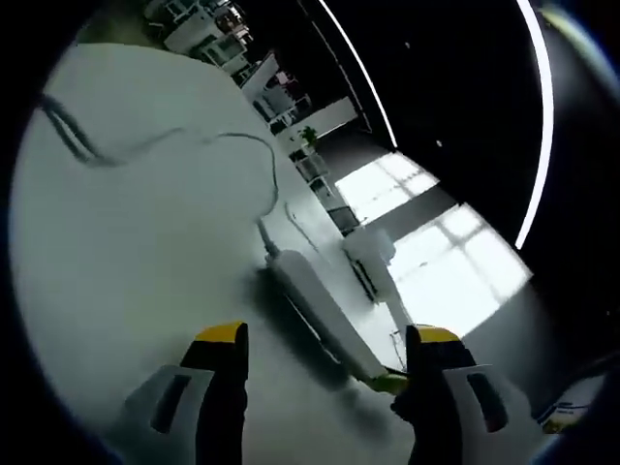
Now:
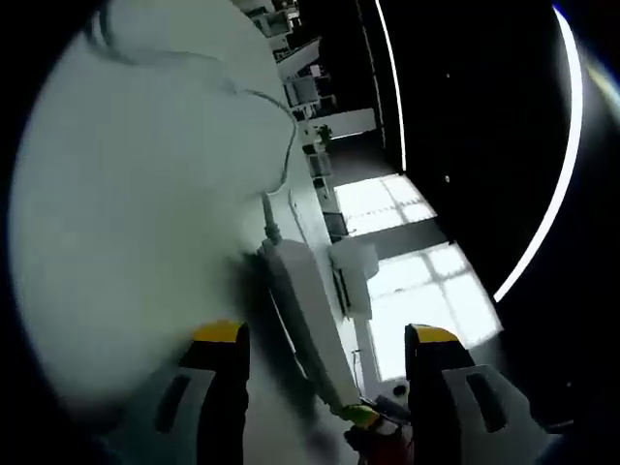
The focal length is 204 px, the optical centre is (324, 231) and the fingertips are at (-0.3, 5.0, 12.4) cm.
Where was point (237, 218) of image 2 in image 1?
[244, 241]
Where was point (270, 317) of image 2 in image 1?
[292, 316]
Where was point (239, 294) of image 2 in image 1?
[258, 302]
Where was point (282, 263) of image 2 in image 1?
[284, 272]
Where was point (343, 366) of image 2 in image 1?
[364, 348]
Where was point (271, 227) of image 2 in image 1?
[268, 244]
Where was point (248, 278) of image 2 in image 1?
[264, 288]
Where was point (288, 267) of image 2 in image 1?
[290, 274]
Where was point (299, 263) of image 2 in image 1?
[299, 270]
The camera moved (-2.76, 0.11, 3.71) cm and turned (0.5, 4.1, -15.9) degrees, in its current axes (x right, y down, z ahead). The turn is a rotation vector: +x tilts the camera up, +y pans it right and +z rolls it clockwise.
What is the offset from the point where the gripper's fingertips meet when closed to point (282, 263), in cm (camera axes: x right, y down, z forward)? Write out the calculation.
In image 1: (284, 272)
Lens distortion: small
Corrected for the turn = (284, 272) rotated by (-0.5, -4.1, 15.9) degrees = (258, 260)
Shift in x = 258 - 282 = -24 px
Pixels from centre = 258 - 324 = -66 px
Depth = (focal length * move right - pixels from centre * move ahead) / shift = (204 * (-2.76) - (-66) * 3.71) / (-24) = (-563.04 - (-244.86)) / (-24) = -318.18 / (-24) = 13.3 cm
Right of the camera = (x - centre x) * depth / focal length = (282 - 324) * 13.3 / 204 = -2.7 cm
Down from the camera = (y - centre y) * depth / focal length = (263 - 231) * 13.3 / 204 = 2.1 cm
From the fingertips = (right, down, depth) - fingertips = (-2.7, 2.1, 13.3) - (-0.3, 5.0, 12.4) = (-2.4, -2.9, 0.9) cm
Between the fingers? no
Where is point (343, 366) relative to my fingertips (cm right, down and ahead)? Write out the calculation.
In image 1: (364, 348)
Lens distortion: too large to triangulate
Depth ≈ 15.2 cm
Right of the camera ≈ 1.7 cm
Down from the camera ≈ 12.0 cm
From the fingertips = (right, down, depth) - fingertips = (1.7, 12.0, 15.2) - (-0.3, 5.0, 12.4) = (2.0, 7.0, 2.8) cm
Between the fingers? no
